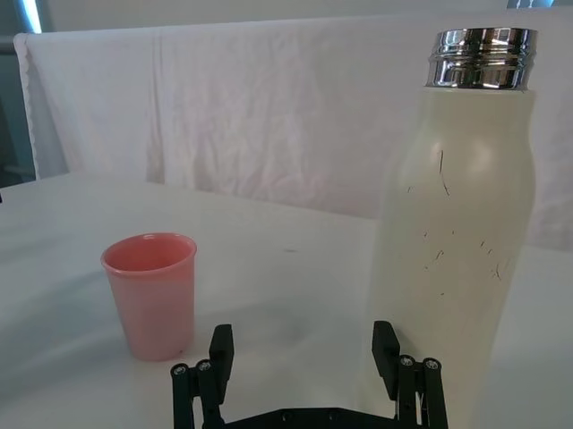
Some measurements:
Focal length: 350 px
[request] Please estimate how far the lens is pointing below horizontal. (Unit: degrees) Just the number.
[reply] 20
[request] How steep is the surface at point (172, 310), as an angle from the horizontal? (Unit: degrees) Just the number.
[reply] 83
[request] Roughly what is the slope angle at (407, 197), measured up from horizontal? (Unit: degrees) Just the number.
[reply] 86
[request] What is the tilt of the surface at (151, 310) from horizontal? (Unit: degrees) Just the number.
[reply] 84
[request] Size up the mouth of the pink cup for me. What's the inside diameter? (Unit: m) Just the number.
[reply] 0.061
